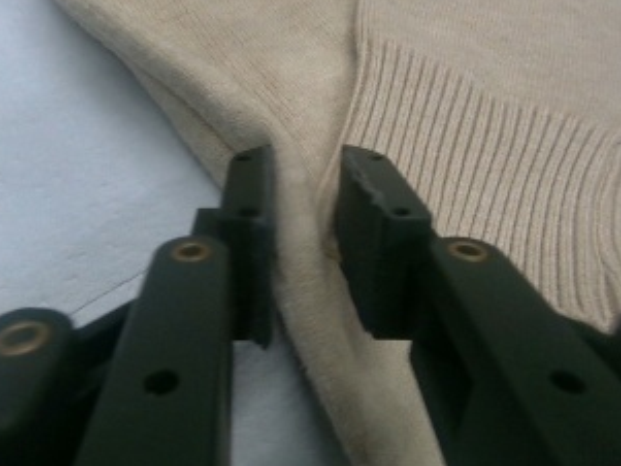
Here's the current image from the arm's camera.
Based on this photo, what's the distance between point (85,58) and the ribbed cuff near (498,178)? 118 mm
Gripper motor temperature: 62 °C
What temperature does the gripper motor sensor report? The gripper motor sensor reports 62 °C.
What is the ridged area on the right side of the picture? It is a ribbed section of beige knitted fabric.
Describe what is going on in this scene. A dark two-fingered gripper is positioned around a fold of beige knitted fabric. The fabric, part of which is ribbed, lies on a pale, plain surface.
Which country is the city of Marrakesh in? Morocco
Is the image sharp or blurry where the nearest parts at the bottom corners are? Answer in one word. Blurry.
